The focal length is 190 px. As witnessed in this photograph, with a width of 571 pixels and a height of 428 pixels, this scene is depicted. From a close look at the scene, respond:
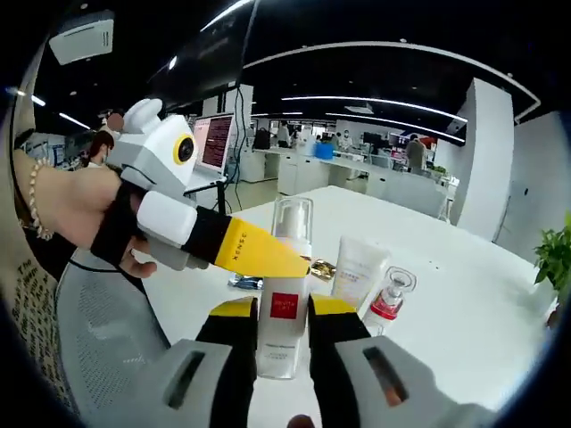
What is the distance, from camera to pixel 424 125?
3.83 meters

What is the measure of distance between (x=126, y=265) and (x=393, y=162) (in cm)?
403.2

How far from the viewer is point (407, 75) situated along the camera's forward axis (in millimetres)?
2098

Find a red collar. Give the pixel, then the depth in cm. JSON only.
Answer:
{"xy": [390, 299], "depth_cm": 16.7}

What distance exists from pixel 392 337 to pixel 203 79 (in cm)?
83.9

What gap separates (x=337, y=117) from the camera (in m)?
4.89

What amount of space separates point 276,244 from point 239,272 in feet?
0.08

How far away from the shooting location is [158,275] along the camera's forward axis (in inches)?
13.61

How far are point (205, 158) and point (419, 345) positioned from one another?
0.87m

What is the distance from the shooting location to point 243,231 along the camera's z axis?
0.09m

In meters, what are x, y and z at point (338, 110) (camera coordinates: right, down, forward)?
(1.596, -3.011, 4.749)

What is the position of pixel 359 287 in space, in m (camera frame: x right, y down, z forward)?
(0.090, 0.089, 0.200)

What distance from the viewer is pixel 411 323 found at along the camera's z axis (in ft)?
0.85

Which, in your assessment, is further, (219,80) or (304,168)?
(304,168)

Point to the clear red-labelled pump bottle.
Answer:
[284,294]

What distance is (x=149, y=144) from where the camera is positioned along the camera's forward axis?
10.0 cm

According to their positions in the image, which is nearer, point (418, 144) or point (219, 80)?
point (219, 80)

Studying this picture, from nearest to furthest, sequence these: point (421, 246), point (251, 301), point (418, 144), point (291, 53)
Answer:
point (251, 301) < point (421, 246) < point (291, 53) < point (418, 144)

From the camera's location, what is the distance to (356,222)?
0.70 metres
